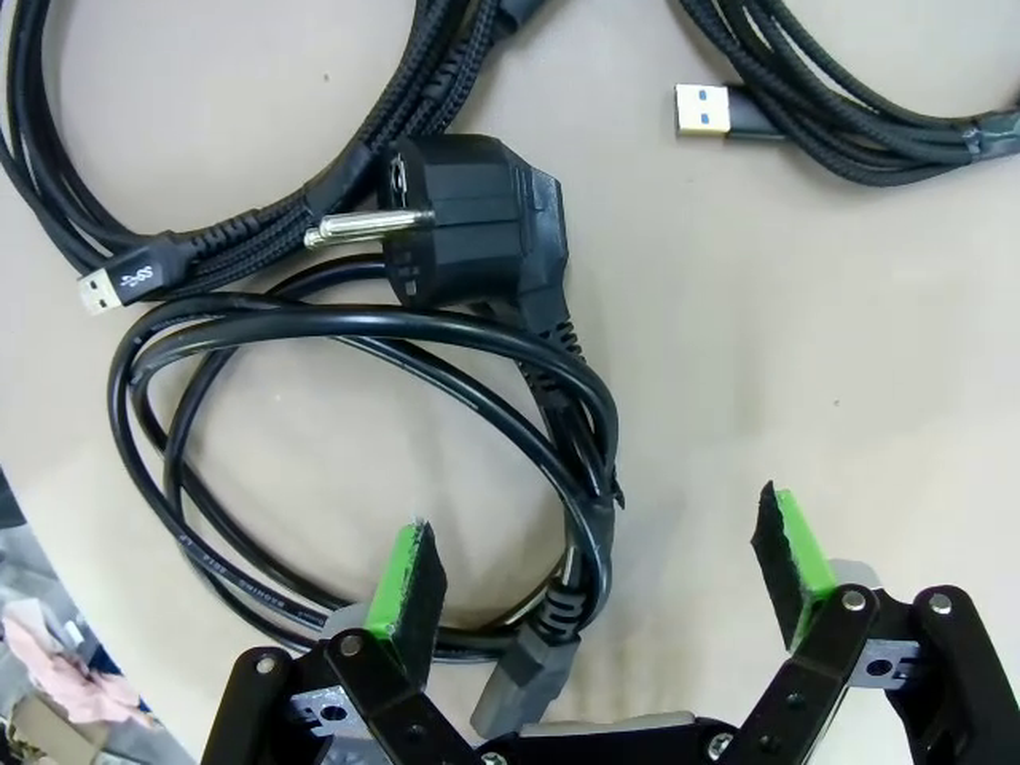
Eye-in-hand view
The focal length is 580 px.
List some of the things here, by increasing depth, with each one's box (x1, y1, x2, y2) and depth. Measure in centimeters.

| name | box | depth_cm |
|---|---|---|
| black power cord | [677, 0, 1020, 186] | 10.7 |
| black power cord | [0, 0, 545, 311] | 11.3 |
| black power cord | [108, 255, 618, 661] | 14.1 |
| pink cloth | [3, 614, 153, 727] | 158.5 |

